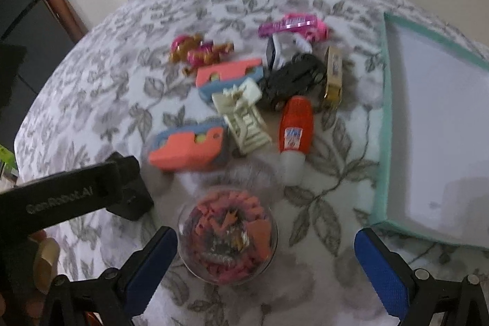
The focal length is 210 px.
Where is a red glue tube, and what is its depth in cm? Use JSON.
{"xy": [298, 119], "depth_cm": 16.7}
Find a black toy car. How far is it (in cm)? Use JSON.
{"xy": [299, 75], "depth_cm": 17.7}
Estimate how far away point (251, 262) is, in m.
0.126
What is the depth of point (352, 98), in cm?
19.3
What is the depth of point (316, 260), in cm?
14.3
